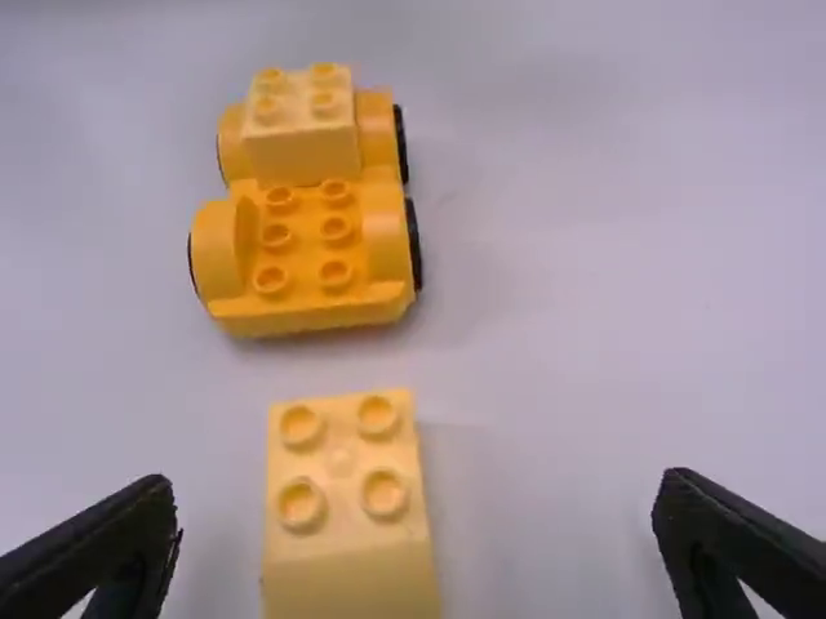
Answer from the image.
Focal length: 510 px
vertical error from the gripper axis to the loose brick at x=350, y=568, wrist view:
8mm down.
side offset from the jaws to the loose brick:
12mm left.
the loose brick depth (from camera):
91mm.
